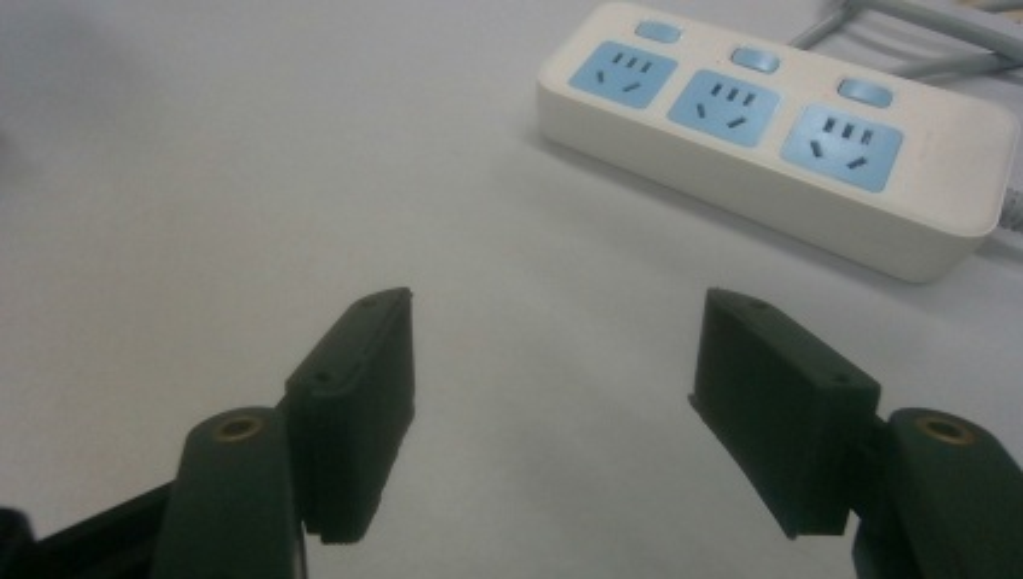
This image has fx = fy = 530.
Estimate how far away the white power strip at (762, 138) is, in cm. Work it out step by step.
True size ≈ 16.1 cm
Opposite edges: (541, 77), (999, 205)
Apparent size = √((999 − 541)² + (205 − 77)²) = 476 px
Distance = focal length × true size ÷ apparent size = 530 × 16.1 ÷ 476 = 17.9 cm
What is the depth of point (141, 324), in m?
0.196
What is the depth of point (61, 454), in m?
0.171
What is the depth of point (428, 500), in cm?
15.6
